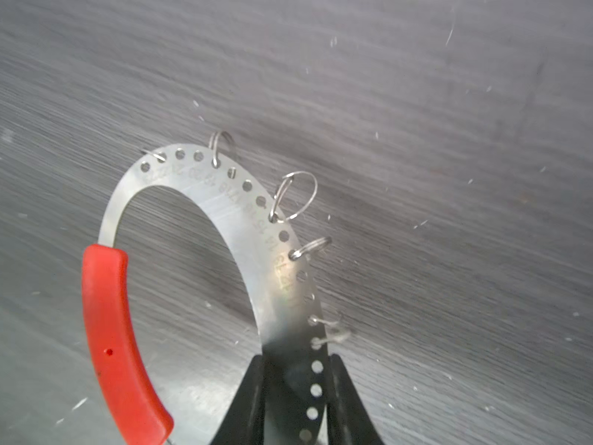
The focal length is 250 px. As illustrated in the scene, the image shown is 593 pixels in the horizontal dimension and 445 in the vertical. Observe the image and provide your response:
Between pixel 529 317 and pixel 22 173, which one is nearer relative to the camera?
pixel 529 317

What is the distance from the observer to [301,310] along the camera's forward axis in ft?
0.298

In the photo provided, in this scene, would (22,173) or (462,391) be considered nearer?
(462,391)

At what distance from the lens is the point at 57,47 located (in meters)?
0.213

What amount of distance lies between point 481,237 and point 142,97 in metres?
0.262

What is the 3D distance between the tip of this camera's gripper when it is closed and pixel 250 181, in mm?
69

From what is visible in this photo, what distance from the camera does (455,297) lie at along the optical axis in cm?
15.4

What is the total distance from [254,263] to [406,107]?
0.503 ft

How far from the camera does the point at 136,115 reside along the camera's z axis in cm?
19.5

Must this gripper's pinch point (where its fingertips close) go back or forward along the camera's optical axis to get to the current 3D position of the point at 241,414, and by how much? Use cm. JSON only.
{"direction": "back", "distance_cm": 2.9}

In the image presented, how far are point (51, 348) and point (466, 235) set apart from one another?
0.949ft

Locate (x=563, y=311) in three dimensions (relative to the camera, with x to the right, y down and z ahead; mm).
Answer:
(158, 49, 148)

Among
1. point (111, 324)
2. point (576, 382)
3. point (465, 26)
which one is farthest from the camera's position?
point (465, 26)

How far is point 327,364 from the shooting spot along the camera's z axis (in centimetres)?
8.4

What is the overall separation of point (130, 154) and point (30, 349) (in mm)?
147

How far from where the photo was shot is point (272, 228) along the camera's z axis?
95 millimetres

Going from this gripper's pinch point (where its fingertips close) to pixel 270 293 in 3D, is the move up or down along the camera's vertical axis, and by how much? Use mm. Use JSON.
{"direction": "up", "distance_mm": 27}

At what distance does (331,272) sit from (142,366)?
0.108 metres

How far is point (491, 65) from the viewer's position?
6.90 inches

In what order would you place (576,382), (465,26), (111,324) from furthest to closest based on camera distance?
(465,26) > (576,382) > (111,324)

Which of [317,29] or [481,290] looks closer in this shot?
[481,290]

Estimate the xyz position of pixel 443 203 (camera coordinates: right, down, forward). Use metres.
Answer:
(0.096, -0.012, 0.163)

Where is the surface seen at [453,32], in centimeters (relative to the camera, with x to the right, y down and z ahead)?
(11.3, -12.8, 18.2)

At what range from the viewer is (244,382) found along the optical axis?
0.076 meters

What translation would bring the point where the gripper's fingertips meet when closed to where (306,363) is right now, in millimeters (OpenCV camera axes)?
(5, -5, -7)

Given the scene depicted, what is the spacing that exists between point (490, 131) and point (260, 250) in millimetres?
175

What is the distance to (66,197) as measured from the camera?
0.189 metres
